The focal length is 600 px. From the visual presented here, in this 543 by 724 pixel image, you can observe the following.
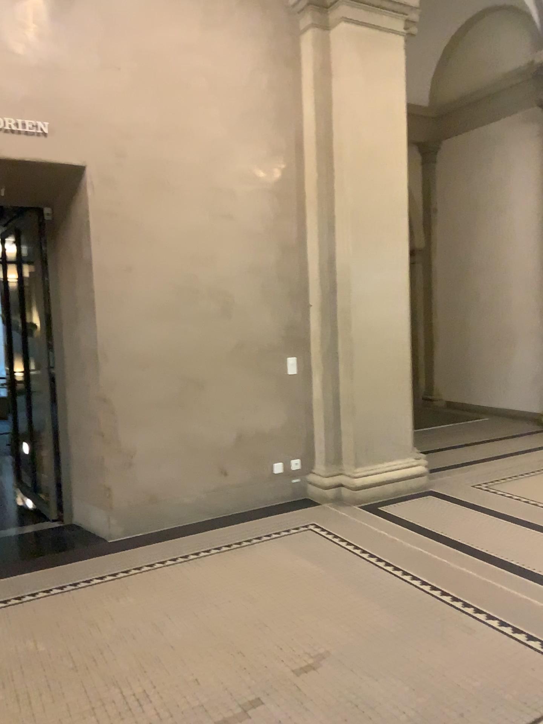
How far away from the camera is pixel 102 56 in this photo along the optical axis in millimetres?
4254

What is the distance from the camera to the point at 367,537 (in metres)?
4.19

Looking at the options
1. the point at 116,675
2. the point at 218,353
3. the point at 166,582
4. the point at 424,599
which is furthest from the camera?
the point at 218,353

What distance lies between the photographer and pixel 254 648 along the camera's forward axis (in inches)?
112

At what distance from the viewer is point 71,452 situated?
4707mm

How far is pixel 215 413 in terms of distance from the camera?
4809 mm

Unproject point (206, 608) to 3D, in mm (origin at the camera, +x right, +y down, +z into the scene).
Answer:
(-346, 1377, 3256)

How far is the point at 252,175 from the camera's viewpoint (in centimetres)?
486

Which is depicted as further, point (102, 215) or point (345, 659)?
point (102, 215)

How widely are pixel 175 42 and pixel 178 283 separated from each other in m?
1.79

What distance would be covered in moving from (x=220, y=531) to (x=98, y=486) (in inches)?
38.1

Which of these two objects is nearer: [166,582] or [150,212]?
[166,582]

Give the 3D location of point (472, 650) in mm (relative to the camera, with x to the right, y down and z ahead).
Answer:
(929, 1363, 2762)

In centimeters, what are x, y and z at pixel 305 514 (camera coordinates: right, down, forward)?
(28, 126, 472)

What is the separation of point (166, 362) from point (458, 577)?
251cm

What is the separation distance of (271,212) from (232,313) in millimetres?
909

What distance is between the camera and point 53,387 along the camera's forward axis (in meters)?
4.64

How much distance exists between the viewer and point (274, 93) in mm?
4879

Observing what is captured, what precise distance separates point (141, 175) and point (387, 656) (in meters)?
3.51

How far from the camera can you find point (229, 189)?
4.77 metres

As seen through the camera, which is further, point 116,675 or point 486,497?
point 486,497

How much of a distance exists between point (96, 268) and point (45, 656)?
253 centimetres

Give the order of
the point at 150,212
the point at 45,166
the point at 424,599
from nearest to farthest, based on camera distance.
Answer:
the point at 424,599, the point at 45,166, the point at 150,212
